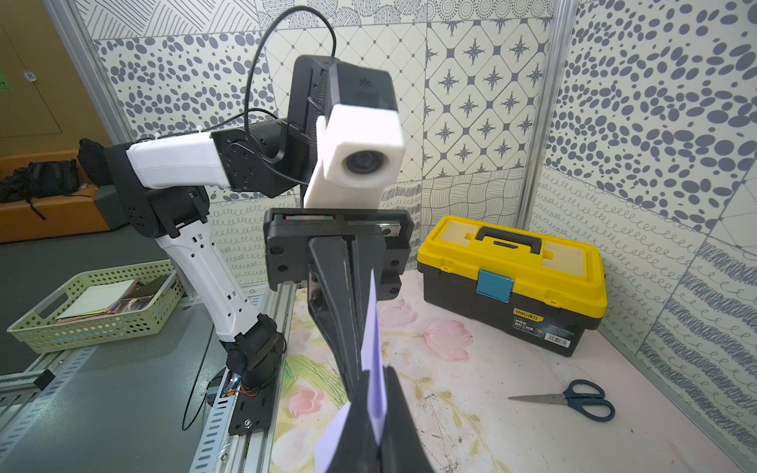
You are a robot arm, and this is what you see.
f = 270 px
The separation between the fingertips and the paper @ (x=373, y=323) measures 33 mm.
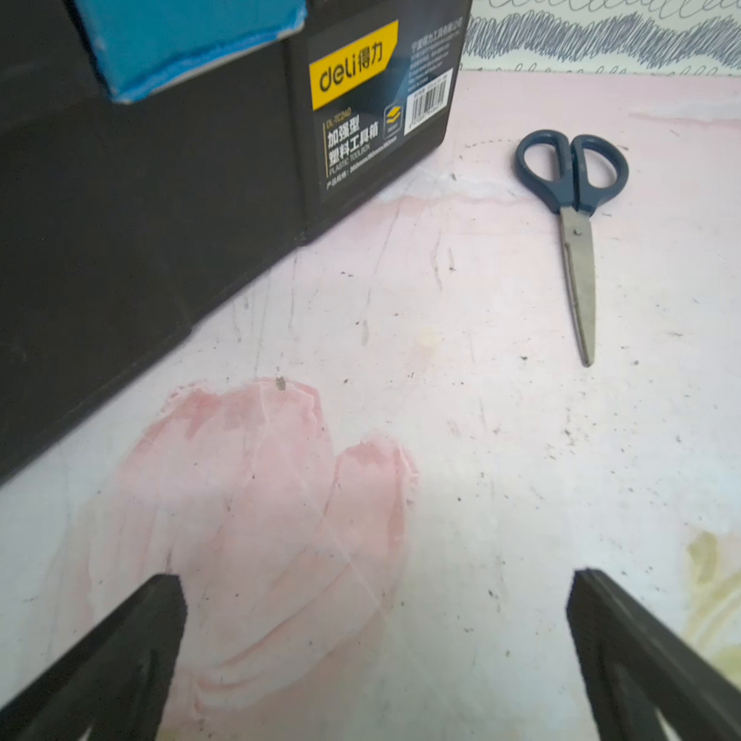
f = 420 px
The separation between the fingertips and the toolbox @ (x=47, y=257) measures 120 mm.
